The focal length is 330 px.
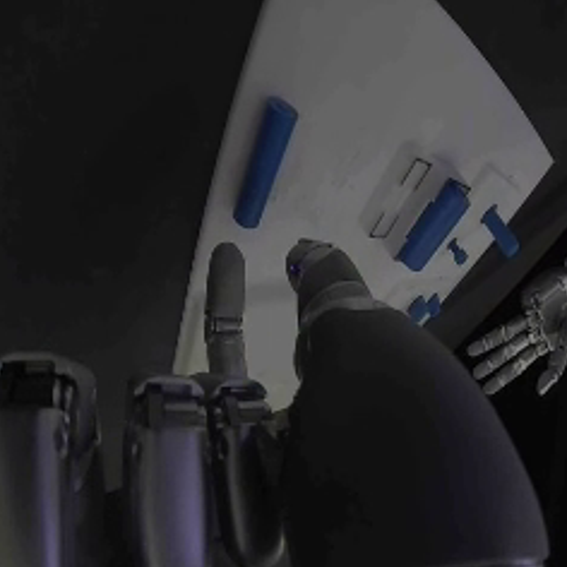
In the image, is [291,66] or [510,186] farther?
[510,186]

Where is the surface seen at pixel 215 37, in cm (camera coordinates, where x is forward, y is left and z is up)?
(11.2, 2.6, 7.6)

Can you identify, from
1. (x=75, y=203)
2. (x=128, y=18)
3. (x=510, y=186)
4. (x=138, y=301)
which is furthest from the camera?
(x=510, y=186)

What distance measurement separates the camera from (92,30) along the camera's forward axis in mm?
91

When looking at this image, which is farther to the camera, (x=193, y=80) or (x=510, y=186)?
(x=510, y=186)

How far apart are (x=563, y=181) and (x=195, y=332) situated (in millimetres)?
559

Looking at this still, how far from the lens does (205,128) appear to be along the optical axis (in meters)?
0.14

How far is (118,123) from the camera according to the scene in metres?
0.12

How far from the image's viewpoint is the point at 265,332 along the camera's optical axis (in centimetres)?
26.5

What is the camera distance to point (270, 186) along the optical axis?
0.478 feet

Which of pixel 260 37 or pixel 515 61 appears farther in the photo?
pixel 515 61

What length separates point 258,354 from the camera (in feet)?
0.93

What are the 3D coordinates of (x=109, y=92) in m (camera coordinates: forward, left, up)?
(0.109, 0.066, 0.061)

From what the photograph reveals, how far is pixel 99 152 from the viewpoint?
124 mm

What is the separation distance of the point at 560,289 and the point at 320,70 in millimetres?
419

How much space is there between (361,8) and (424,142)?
3.85 inches

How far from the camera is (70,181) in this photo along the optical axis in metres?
0.13

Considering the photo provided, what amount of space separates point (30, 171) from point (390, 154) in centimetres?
19.1

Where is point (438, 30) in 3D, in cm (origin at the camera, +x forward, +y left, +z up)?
(13.9, -7.7, 10.6)

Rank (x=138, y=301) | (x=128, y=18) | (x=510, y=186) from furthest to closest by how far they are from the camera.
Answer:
1. (x=510, y=186)
2. (x=138, y=301)
3. (x=128, y=18)

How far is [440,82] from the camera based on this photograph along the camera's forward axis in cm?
16.4

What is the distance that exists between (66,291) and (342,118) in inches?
6.67

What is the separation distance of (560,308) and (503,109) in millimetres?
285
